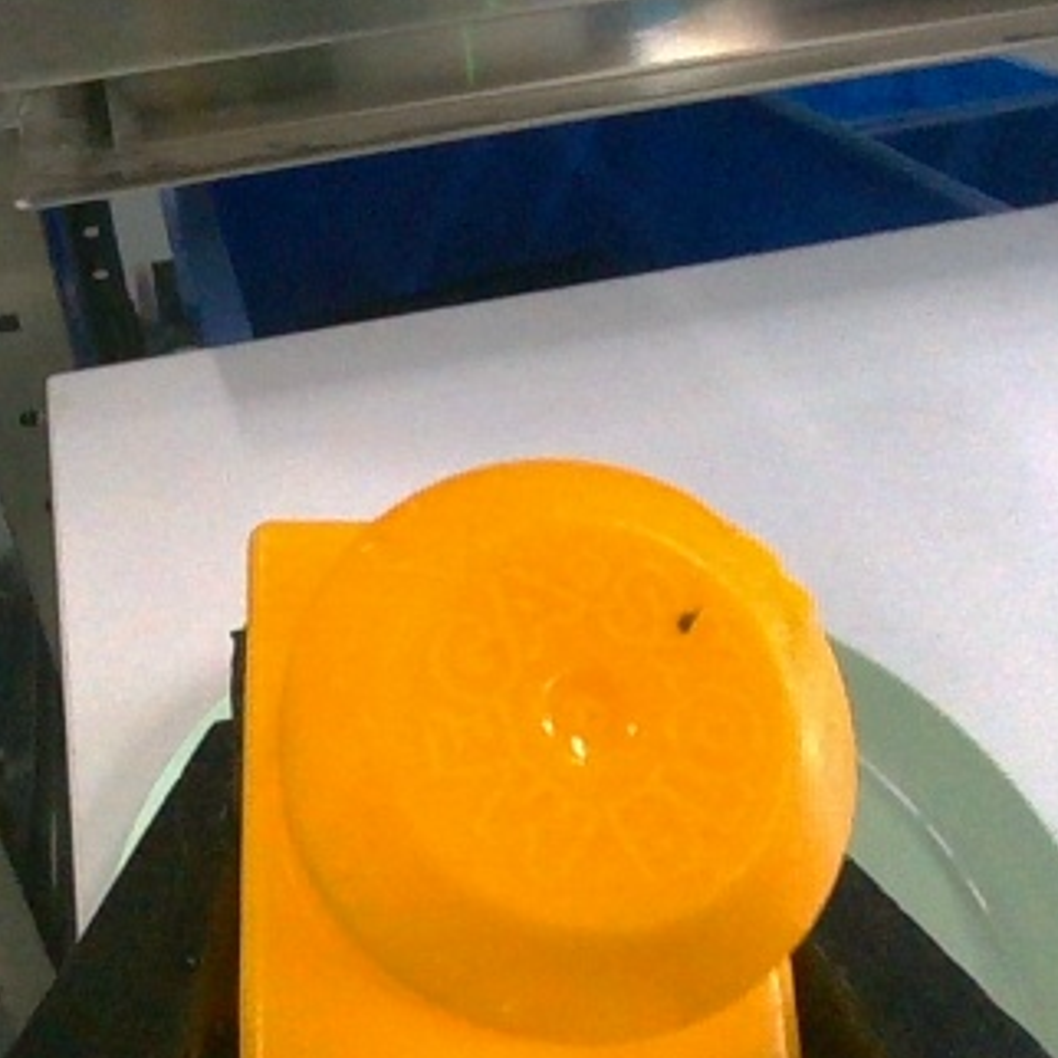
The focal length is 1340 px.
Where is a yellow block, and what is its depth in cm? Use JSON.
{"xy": [553, 747], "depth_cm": 6.5}
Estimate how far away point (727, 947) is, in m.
0.07
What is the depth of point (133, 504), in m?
0.38
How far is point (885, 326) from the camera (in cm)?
42.0
